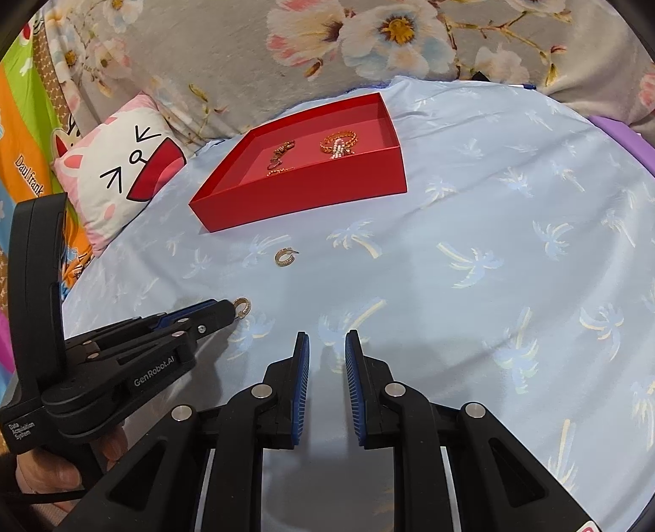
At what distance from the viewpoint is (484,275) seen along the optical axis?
155mm

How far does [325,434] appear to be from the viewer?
0.120 m

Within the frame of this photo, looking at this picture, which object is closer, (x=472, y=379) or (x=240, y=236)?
(x=472, y=379)

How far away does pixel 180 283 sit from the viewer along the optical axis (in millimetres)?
256

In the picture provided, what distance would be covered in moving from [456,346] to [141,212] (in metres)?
0.694

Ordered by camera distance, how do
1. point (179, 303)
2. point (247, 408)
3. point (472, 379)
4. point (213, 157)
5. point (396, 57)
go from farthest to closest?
point (213, 157) → point (396, 57) → point (179, 303) → point (472, 379) → point (247, 408)

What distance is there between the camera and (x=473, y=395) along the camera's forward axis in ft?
0.359

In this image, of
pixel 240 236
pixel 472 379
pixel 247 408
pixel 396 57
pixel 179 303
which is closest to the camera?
pixel 247 408

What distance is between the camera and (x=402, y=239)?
0.658 feet

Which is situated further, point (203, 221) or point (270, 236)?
point (203, 221)

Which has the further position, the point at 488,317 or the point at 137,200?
the point at 137,200

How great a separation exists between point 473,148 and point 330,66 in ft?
1.192

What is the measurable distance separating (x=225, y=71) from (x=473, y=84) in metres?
0.524

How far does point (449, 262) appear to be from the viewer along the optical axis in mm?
172

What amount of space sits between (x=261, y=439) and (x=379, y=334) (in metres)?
0.104

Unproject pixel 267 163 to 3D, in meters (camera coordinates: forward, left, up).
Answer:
(0.399, 0.097, 0.167)

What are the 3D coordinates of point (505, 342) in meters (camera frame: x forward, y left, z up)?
(0.121, -0.102, -0.042)

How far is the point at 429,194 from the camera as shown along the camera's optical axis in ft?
0.749

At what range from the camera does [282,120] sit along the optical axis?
40.9 cm

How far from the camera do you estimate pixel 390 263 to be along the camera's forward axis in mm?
188

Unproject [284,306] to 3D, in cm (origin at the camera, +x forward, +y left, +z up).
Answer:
(19.1, 3.2, -3.0)

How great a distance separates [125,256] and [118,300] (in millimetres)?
134

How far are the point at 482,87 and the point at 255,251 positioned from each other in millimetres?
469
